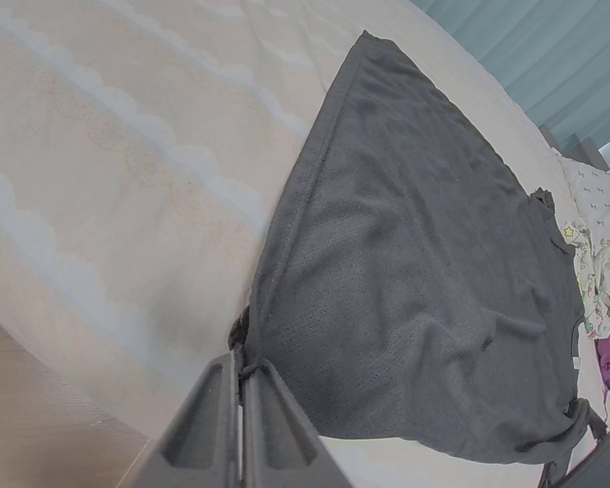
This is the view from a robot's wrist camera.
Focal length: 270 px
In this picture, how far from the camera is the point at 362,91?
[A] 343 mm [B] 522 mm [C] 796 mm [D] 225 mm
D
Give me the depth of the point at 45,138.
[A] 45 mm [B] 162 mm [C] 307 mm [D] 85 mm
D
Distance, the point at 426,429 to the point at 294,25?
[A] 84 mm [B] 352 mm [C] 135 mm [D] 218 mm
B
